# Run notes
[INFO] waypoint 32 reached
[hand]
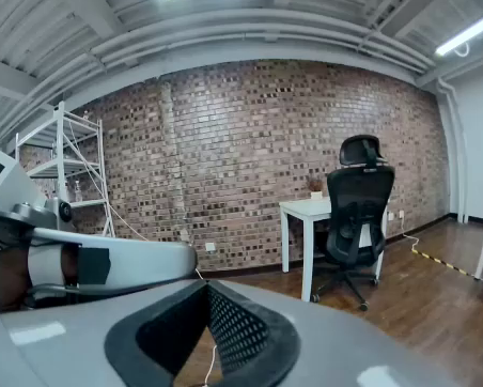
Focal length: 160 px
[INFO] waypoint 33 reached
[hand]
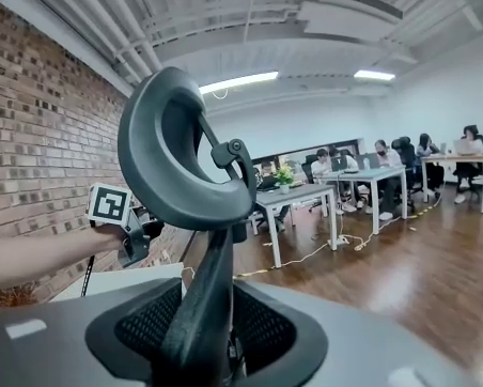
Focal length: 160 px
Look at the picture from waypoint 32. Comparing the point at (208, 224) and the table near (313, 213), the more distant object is the point at (208, 224).
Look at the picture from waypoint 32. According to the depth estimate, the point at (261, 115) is 1.62 m from the camera.
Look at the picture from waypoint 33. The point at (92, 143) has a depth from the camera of 0.86 m.
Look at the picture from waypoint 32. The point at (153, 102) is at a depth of 1.49 m.
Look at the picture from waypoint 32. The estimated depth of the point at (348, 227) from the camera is 1.08 m.
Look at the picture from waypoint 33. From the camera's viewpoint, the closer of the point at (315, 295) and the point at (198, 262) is the point at (315, 295).
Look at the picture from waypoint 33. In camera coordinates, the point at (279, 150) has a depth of 3.77 m.
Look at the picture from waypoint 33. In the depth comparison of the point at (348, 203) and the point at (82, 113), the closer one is the point at (82, 113).
